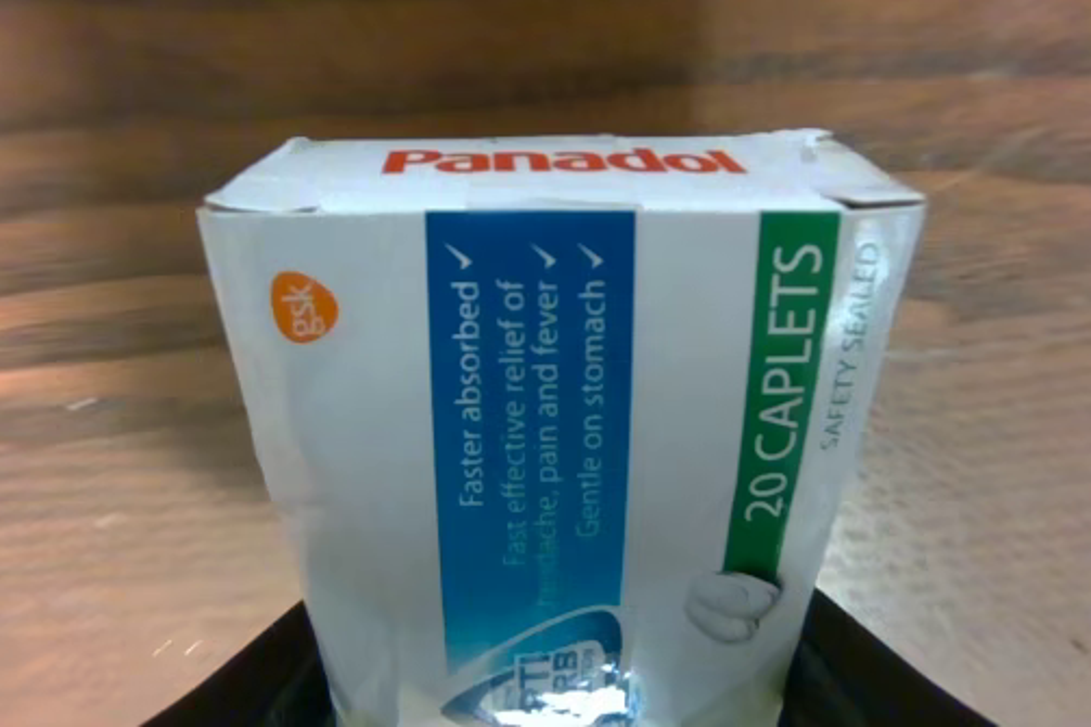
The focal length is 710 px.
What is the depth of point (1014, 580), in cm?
11.5
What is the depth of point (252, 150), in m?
0.086
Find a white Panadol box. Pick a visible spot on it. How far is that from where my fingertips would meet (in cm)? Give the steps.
Where the fingertips would meet: at (540, 587), depth ≈ 9.5 cm
White Panadol box: at (558, 324), depth ≈ 5.3 cm
Ahead = object depth - fingertip depth = 5.3 - 9.5 = -4.2 cm
Right of the fingertips ≈ 0.2 cm
Down from the fingertips ≈ -3.5 cm
Straight-line distance = √(ahead² + right² + down²) = √((-4.2)² + 0.2² + (-3.5)²) = 5.5 cm
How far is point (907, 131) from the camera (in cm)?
8.7
